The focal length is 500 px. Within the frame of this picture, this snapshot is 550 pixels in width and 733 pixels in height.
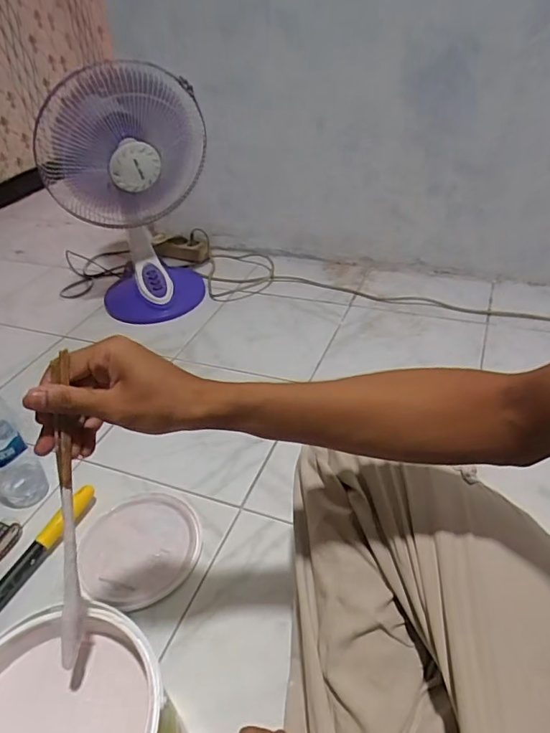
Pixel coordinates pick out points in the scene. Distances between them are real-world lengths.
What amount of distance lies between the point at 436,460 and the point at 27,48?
8.009 feet

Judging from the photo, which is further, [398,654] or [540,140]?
[540,140]

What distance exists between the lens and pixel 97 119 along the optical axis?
984mm

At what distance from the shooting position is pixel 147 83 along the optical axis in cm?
96.6

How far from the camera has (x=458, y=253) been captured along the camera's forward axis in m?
1.233

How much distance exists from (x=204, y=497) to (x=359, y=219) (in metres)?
0.836

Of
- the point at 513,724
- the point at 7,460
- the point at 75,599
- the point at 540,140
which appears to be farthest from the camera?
the point at 540,140

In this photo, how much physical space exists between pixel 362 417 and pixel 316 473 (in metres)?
0.173

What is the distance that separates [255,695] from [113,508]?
0.335m

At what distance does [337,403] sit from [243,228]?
1.133 m

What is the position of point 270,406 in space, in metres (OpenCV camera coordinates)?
(-0.004, 0.032, 0.396)

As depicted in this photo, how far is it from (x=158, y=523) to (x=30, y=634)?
0.290 metres

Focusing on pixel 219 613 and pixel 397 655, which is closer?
pixel 397 655

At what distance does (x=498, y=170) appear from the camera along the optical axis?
109.9cm

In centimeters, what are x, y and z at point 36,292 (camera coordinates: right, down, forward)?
(-66.0, -20.4, 138.7)

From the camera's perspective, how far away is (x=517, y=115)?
1001 mm

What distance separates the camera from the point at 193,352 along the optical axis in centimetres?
106.2

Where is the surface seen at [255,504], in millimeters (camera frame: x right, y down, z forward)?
(-29, 208, 751)

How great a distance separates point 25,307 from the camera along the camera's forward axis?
4.355ft

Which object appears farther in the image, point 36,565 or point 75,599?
point 36,565

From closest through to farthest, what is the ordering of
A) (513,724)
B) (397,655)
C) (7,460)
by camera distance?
1. (513,724)
2. (397,655)
3. (7,460)

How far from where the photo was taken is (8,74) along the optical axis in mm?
2006

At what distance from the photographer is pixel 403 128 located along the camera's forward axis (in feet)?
3.590
